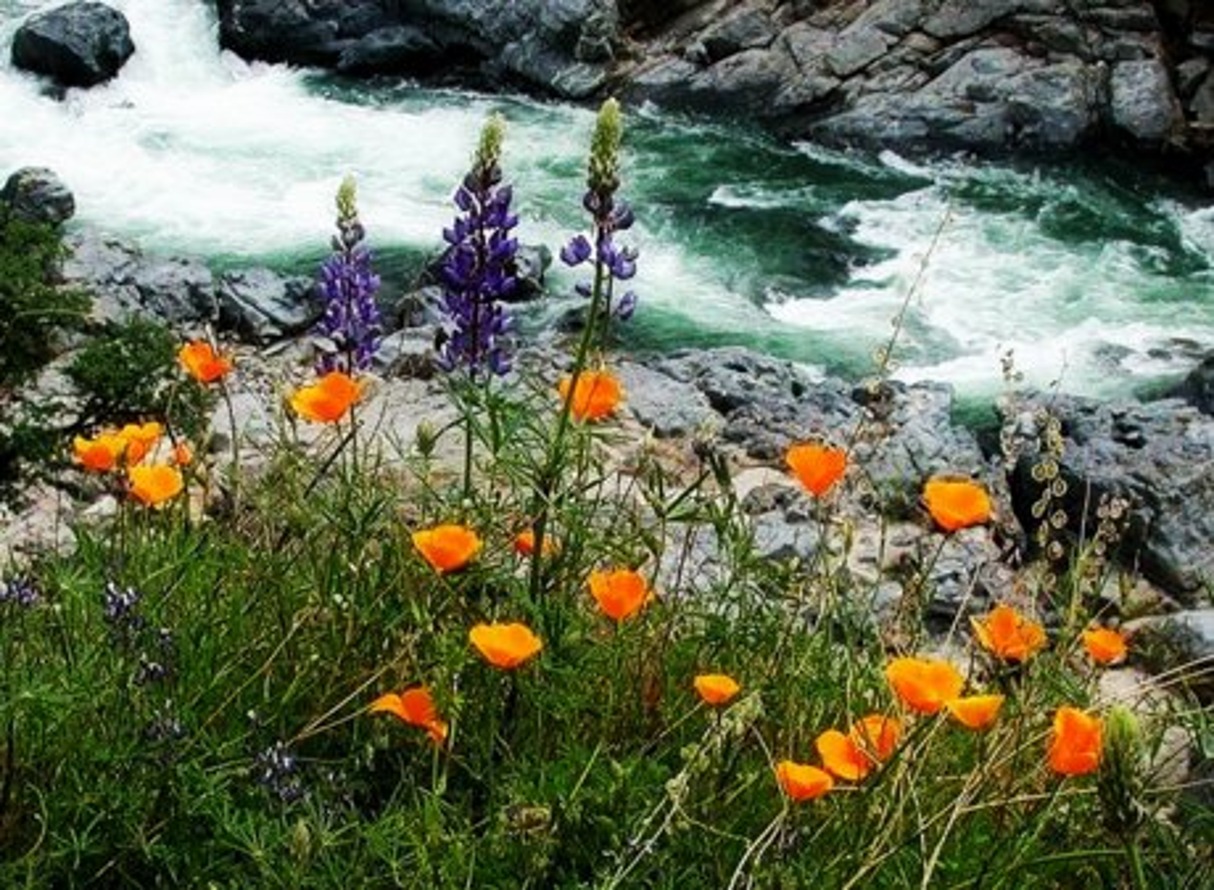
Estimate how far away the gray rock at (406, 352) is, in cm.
955.5
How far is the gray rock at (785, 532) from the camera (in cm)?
620.7
